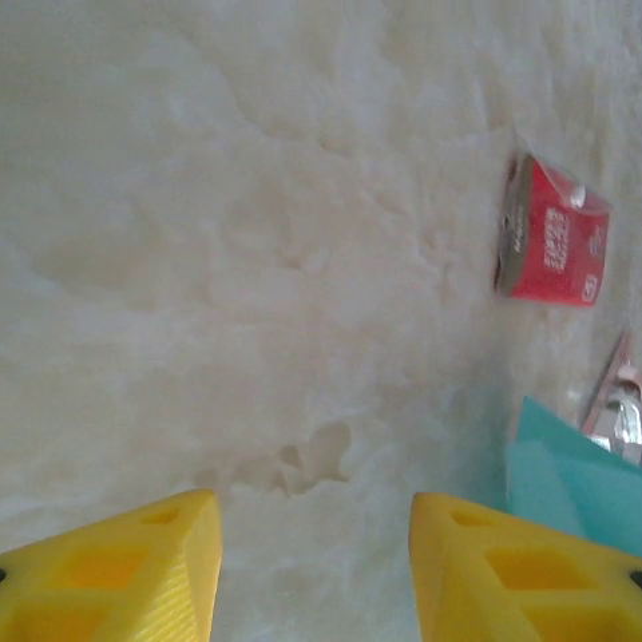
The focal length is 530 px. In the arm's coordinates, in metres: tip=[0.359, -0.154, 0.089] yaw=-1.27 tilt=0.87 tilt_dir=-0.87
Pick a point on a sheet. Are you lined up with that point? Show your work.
Sheet: pixel (574, 482)
Going straight down, the gripper lands at: (116, 422)
Offset right in the picture ≈ 0.199 m
Offset up in the picture ≈ -0.065 m
Picture right, in the arm's axes = (cos(yaw), sin(yaw)) = (cos(-1.27), sin(-1.27)) = (0.296, -0.955)
Picture up, in the arm's axes = (-sin(yaw), cos(yaw)) = (0.955, 0.296)
Move = offset right × picture right + offset up × picture up = 0.199 × (0.296, -0.955) + (-0.065) × (0.955, 0.296) = (-0.003, -0.209) m
Target = tip + move = (0.359, -0.154) + (-0.003, -0.209) = (0.356, -0.363) m
Distance to move = √((-0.003)² + (-0.209)²) = 0.209 m
Lined up (within 0.02 m)? 0.209 ≥ 0.02, so no
